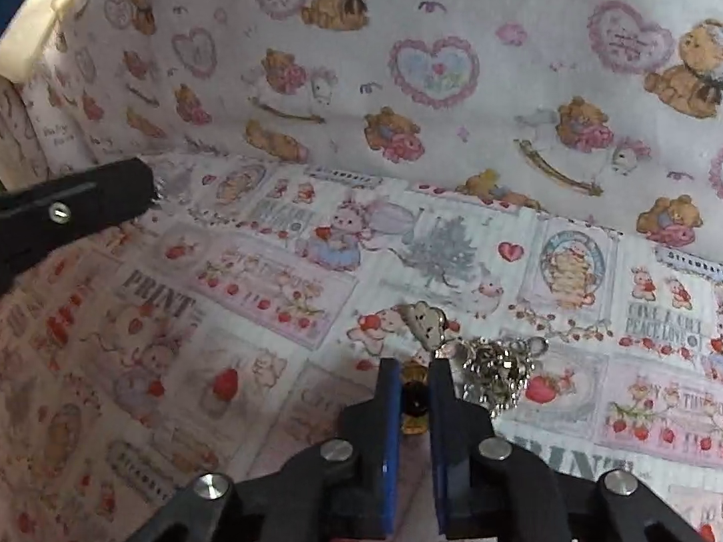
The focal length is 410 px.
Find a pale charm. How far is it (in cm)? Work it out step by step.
Pixel: (425, 324)
Endpoints: (412, 303), (443, 343)
Span in the image = sqrt((443 - 412)^2 + (343 - 303)^2) = 51 px
Physical span ≈ 1.9 cm
Depth = focal length * physical span / span in the image = 410 * 1.9 / 51 = 15.3 cm
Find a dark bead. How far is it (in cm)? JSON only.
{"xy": [415, 403], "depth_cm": 11.4}
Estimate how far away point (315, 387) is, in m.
0.134
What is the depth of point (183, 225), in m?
0.191
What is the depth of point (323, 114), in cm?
18.1
